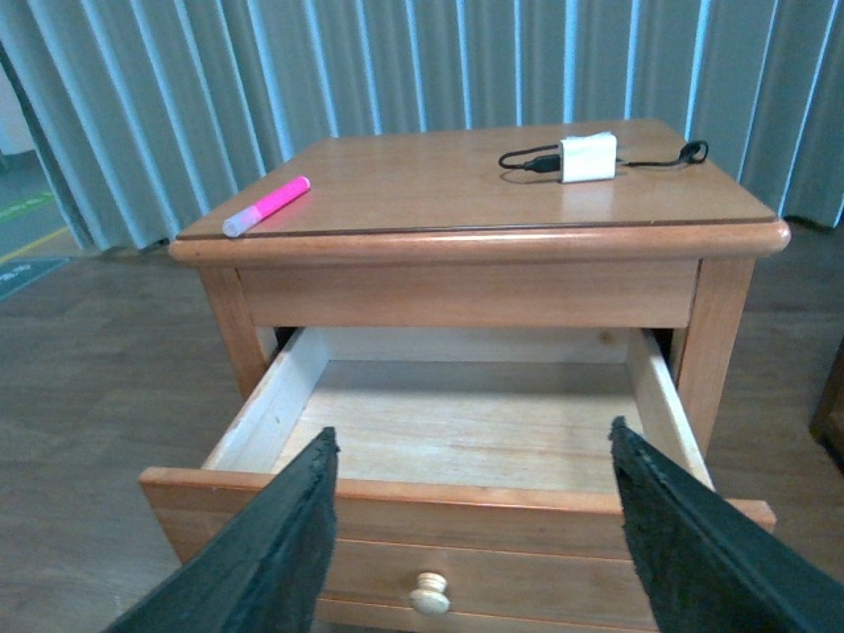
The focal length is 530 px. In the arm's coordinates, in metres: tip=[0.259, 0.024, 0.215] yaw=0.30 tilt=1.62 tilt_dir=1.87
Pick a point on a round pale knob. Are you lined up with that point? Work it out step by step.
Round pale knob: pixel (429, 596)
Where the gripper would land, going straight down: below the image
Gap right in the image ≈ -0.025 m
Gap up in the image ≈ 0.125 m
Image right, in the arm's axes = (cos(yaw), sin(yaw)) = (cos(0.30), sin(0.30)) = (0.955, 0.296)
Image up, in the arm's axes = (-sin(yaw), cos(yaw)) = (-0.296, 0.955)
Move = gap right × image right + gap up × image up = -0.025 × (0.955, 0.296) + 0.125 × (-0.296, 0.955) = (-0.061, 0.112) m
Goal = tip + move = (0.259, 0.024) + (-0.061, 0.112) = (0.198, 0.136) m
Length of the move = √((-0.061)² + 0.112²) = 0.128 m
Lined up (within 0.02 m)? 0.128 ≥ 0.02, so no
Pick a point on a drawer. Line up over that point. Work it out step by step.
Drawer: pixel (460, 501)
Where the gripper would land, going straight down: below the image
Gap right in the image ≈ -0.002 m
Gap up in the image ≈ 0.137 m
Image right, in the arm's axes = (cos(yaw), sin(yaw)) = (cos(0.30), sin(0.30)) = (0.955, 0.296)
Image up, in the arm's axes = (-sin(yaw), cos(yaw)) = (-0.296, 0.955)
Move = gap right × image right + gap up × image up = -0.002 × (0.955, 0.296) + 0.137 × (-0.296, 0.955) = (-0.042, 0.130) m
Goal = tip + move = (0.259, 0.024) + (-0.042, 0.130) = (0.217, 0.154) m
Length of the move = √((-0.042)² + 0.130²) = 0.137 m
Lined up already (within 0.02 m)? 0.137 ≥ 0.02, so no
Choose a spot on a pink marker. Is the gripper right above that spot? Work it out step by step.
Pink marker: pixel (267, 206)
Where the gripper would land, going straight down: below the image
Gap right in the image ≈ -0.153 m
Gap up in the image ≈ 0.388 m
Image right, in the arm's axes = (cos(yaw), sin(yaw)) = (cos(0.30), sin(0.30)) = (0.955, 0.296)
Image up, in the arm's axes = (-sin(yaw), cos(yaw)) = (-0.296, 0.955)
Move = gap right × image right + gap up × image up = -0.153 × (0.955, 0.296) + 0.388 × (-0.296, 0.955) = (-0.261, 0.325) m
Goal = tip + move = (0.259, 0.024) + (-0.261, 0.325) = (-0.002, 0.349) m
Length of the move = √((-0.261)² + 0.325²) = 0.417 m
Lined up (within 0.02 m)? 0.417 ≥ 0.02, so no
